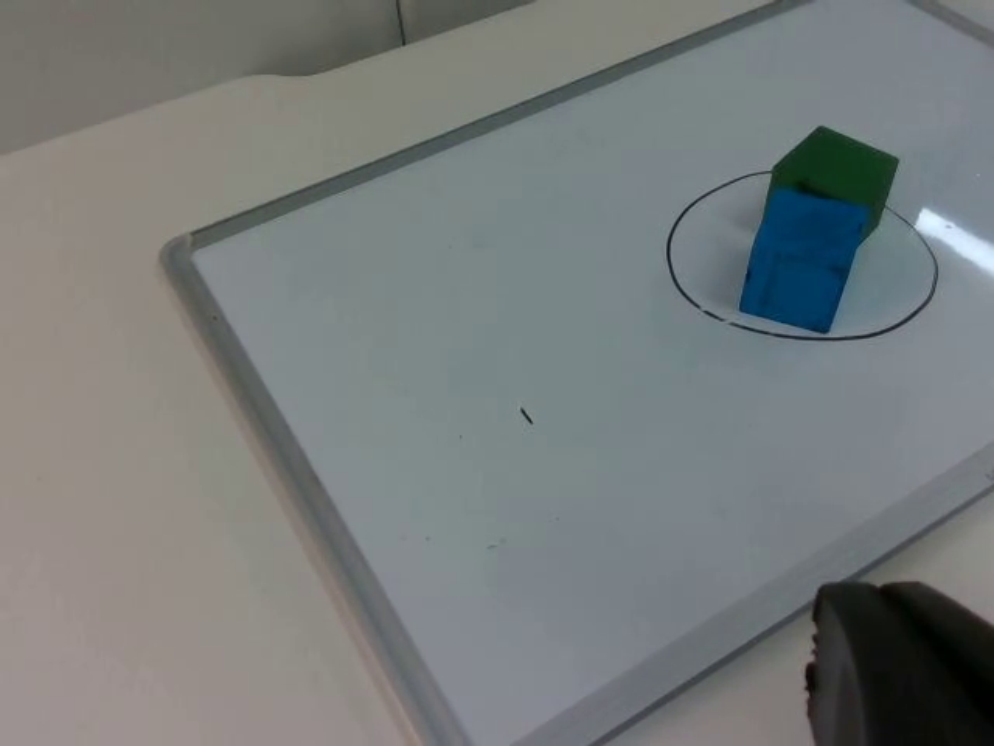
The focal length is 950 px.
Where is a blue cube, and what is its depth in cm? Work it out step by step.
Location: (809, 237)
Edges: (786, 324), (821, 198)
Size in the image = sqrt((821 - 786)**2 + (324 - 198)**2) = 131 px
Actual size ~ 6.7 cm
Distance = focal length * actual size / size in the image = 950 * 6.7 / 131 = 48.6 cm
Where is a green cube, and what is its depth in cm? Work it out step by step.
Location: (833, 167)
Edges: (783, 159), (885, 199)
Size in the image = sqrt((885 - 783)**2 + (199 - 159)**2) = 110 px
Actual size ~ 5.8 cm
Distance = focal length * actual size / size in the image = 950 * 5.8 / 110 = 50.1 cm
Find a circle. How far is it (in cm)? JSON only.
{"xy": [892, 283], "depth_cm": 53.3}
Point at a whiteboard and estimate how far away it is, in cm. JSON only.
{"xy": [575, 482], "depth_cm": 45.8}
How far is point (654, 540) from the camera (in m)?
0.435
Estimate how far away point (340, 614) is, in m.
0.420
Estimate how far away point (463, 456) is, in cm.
47.2
